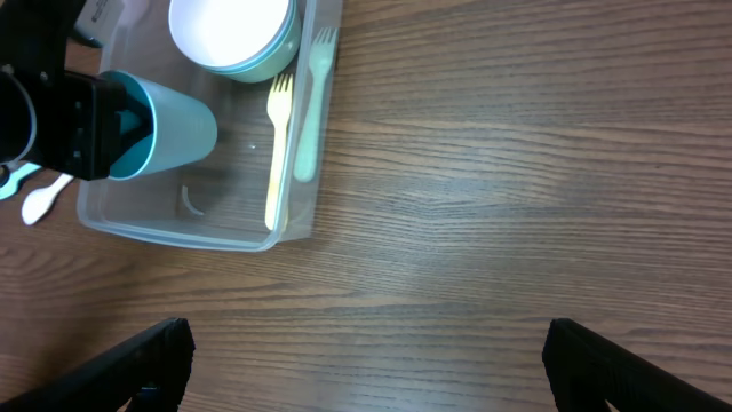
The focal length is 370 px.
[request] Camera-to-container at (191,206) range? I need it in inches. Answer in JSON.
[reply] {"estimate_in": 15.5}
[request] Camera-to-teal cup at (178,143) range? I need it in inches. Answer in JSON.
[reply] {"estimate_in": 11.5}
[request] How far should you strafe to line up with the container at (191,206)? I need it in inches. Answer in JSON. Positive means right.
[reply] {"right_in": -7.3}
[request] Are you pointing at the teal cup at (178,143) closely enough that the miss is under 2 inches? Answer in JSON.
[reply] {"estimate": false}
